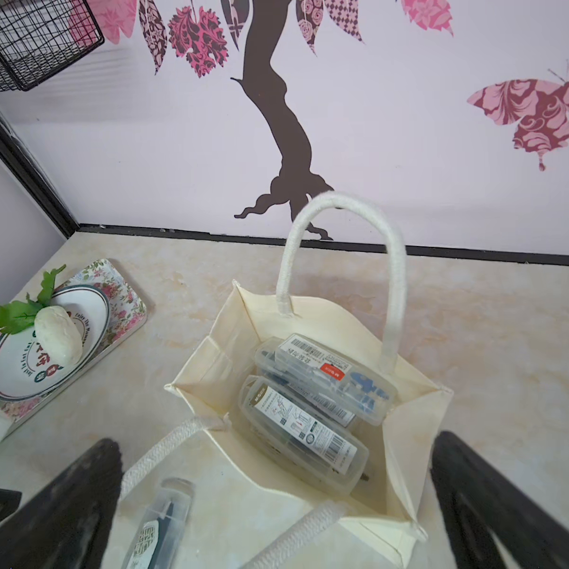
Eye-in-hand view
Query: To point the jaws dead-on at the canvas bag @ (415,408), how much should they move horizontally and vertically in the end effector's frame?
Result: 102 mm to the right and 103 mm down.
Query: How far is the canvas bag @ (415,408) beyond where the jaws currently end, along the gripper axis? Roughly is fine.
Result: 110 mm.
